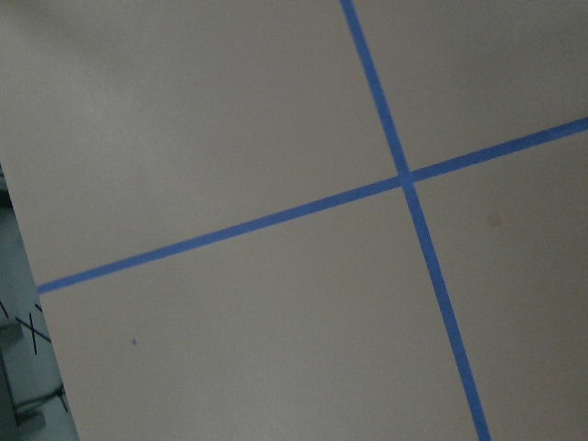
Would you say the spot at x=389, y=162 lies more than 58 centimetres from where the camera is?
No
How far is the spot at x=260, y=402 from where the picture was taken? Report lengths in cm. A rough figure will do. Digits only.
41
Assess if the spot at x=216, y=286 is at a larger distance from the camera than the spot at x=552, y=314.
Yes
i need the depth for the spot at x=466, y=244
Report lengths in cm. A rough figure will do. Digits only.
36
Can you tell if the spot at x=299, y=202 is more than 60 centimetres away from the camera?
No
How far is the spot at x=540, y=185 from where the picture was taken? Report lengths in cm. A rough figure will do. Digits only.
34
